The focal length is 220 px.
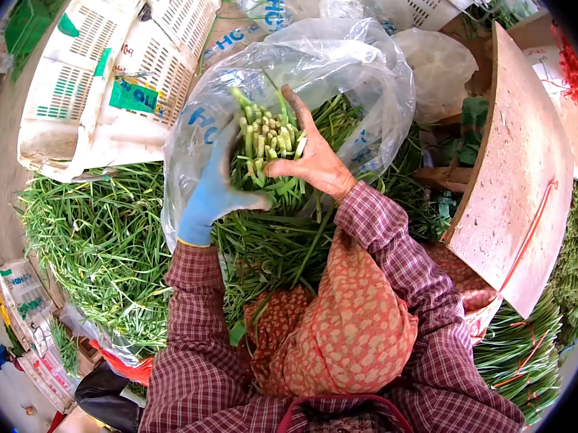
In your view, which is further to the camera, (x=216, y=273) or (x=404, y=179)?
(x=404, y=179)

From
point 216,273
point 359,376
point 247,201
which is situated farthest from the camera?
point 216,273

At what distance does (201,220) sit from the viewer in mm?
288

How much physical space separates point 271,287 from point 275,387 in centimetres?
23.1

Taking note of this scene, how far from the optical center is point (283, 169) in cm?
25.5

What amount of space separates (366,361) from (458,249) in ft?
0.513

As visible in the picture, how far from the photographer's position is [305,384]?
221mm

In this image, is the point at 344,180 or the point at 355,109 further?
the point at 355,109

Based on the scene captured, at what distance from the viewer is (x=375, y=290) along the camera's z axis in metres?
0.210

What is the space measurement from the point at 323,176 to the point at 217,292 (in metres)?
0.249

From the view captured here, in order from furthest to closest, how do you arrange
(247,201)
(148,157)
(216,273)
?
1. (148,157)
2. (216,273)
3. (247,201)

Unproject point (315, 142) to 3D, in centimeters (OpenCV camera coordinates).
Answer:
(3.5, -9.5, 27.4)

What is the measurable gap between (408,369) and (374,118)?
42.1cm

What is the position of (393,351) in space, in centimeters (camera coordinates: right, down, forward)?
(9.4, 12.0, 15.4)

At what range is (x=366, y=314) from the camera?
0.605 ft

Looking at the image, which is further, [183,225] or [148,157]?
[148,157]

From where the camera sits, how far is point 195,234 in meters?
0.293

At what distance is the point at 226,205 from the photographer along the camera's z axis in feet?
0.888

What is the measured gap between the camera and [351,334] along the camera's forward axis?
0.174 meters

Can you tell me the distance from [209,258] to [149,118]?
13.94 inches

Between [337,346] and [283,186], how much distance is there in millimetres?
197

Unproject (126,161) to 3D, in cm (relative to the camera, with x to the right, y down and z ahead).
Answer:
(-35.7, -12.2, 38.3)

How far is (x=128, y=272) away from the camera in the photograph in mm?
439
